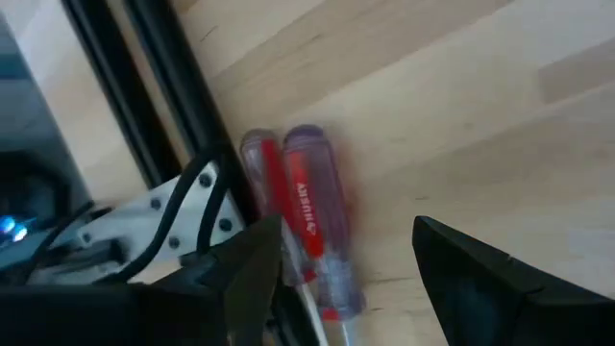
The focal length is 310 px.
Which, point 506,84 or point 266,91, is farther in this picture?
point 266,91

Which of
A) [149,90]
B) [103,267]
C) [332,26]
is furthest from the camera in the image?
[103,267]

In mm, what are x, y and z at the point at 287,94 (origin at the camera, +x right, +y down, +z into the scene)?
(-13, -47, 180)

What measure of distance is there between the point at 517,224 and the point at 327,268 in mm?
94

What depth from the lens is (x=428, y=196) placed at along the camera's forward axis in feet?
0.524

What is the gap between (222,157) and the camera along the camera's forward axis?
0.191 meters

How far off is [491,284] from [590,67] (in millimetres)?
110

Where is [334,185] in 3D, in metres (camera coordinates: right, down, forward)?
(0.013, 0.005, 0.164)

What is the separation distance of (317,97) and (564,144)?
11.5 centimetres

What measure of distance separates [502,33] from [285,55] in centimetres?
10.4

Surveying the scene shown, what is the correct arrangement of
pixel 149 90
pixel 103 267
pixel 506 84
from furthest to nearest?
pixel 103 267, pixel 149 90, pixel 506 84

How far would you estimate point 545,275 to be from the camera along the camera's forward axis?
0.210 feet

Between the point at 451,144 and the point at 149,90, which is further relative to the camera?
the point at 149,90

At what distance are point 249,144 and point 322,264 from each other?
76mm

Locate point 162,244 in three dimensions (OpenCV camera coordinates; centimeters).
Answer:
(-10.5, 4.9, 22.1)

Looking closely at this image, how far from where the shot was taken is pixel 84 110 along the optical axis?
10.12 inches

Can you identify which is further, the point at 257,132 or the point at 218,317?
the point at 257,132

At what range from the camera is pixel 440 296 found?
0.281 feet

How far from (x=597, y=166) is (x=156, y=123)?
247 millimetres

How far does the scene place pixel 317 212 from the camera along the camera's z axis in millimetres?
160

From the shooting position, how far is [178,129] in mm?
198

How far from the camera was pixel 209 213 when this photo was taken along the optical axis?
7.22 inches

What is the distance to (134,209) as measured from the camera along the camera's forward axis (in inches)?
9.02
